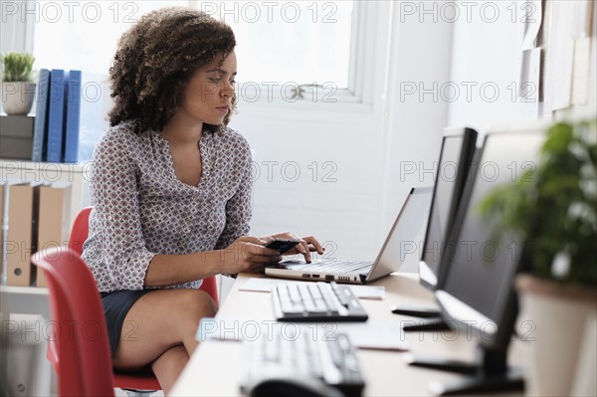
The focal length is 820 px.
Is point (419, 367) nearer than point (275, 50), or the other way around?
point (419, 367)

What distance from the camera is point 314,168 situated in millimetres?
3213

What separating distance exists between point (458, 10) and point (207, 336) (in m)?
2.19

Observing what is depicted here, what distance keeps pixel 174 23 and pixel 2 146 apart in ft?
3.43

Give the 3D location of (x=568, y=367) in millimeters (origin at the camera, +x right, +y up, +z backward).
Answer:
(268, -168, -817)

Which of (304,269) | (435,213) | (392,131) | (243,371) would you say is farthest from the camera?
(392,131)

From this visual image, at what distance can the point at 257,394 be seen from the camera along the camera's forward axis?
879 millimetres

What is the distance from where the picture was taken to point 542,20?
1.86 m

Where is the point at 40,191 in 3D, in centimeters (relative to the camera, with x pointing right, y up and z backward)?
(-86, 2, -273)

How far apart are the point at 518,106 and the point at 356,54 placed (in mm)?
1230

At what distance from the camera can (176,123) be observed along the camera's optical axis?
215 cm

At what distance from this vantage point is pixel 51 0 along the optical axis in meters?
3.33

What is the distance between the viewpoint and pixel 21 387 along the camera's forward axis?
8.70ft

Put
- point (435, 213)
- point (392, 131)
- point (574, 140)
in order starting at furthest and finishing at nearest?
point (392, 131)
point (435, 213)
point (574, 140)

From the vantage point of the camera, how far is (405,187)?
3.16 m

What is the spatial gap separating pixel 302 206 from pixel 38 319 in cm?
108

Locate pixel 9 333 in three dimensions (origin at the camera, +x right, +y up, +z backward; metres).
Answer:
(-0.93, -0.44, -2.65)

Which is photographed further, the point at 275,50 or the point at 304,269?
the point at 275,50

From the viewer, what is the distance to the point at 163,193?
79.8 inches

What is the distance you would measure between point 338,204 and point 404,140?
0.36 metres

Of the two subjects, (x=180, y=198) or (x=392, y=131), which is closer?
(x=180, y=198)

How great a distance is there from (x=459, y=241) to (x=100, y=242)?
3.39 ft

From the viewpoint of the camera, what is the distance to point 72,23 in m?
3.31
